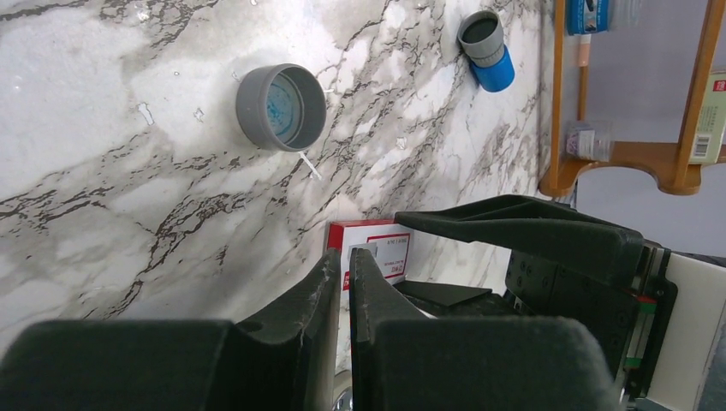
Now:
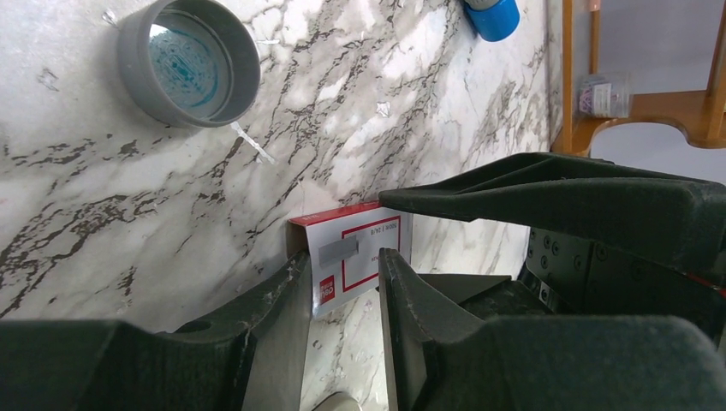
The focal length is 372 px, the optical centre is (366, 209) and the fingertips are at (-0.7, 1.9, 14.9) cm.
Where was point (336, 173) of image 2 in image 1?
[362, 190]
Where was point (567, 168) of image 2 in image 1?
[543, 210]
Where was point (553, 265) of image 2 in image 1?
[526, 284]
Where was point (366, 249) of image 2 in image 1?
[383, 255]
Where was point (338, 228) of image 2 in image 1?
[365, 234]
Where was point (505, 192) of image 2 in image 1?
[496, 223]
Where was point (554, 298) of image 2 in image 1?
[525, 309]
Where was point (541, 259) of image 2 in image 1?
[517, 279]
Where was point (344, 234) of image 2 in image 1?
[368, 239]
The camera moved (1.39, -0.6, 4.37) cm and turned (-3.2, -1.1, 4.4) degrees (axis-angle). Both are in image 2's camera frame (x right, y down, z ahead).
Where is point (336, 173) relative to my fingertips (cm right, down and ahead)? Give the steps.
Match in image 1: (362, 190)
Lens distortion: small
Without the rotation = (362, 190) rotated by (3.2, 1.1, -4.4) degrees = (367, 169)
Shift in x = 367 - 336 = 31 px
Pixels from centre = 367 - 366 = 1 px
Depth = (focal length × move right - pixels from centre × move ahead) / shift = (372 × 1.39 - 1 × 4.37) / 31 = (517.08 - 4.37) / 31 = 512.71 / 31 = 16.5 cm
Right of the camera = (x - centre x) × depth / focal length = (336 - 366) × 16.5 / 372 = -1.3 cm
Down from the camera = (y - centre y) × depth / focal length = (173 - 209) × 16.5 / 372 = -1.6 cm
From the fingertips = (right, down, depth) - fingertips = (-1.3, -1.6, 16.5) - (-0.7, 1.9, 14.9) = (-0.6, -3.5, 1.6) cm
Would closing now pinch that exact spot? no
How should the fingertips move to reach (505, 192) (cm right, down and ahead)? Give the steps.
Match in image 1: (496, 223)
Lens distortion: small
Without the rotation = (496, 223) rotated by (3.2, 1.1, -4.4) degrees = (504, 192)
Shift in x = 504 - 505 = -1 px, too small to triangulate
Estimated depth ≈ 13.6 cm
Right of the camera = (x - centre x) × depth / focal length = (505 - 366) × 13.6 / 372 = 5.1 cm
Down from the camera = (y - centre y) × depth / focal length = (192 - 209) × 13.6 / 372 = -0.6 cm
From the fingertips = (right, down, depth) - fingertips = (5.1, -0.6, 13.6) - (-0.7, 1.9, 14.9) = (5.8, -2.5, -1.3) cm
Would closing now pinch that exact spot? no
